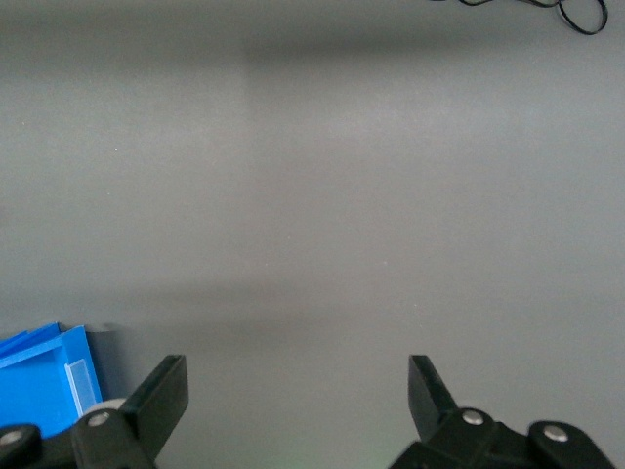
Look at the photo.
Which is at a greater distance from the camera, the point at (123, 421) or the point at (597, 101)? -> the point at (597, 101)
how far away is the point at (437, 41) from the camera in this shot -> about 21.8 inches
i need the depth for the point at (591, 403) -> about 24.9 inches
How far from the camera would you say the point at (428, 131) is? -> about 22.6 inches
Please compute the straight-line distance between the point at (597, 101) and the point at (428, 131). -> about 9.9 inches
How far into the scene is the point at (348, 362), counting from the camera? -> about 24.9 inches
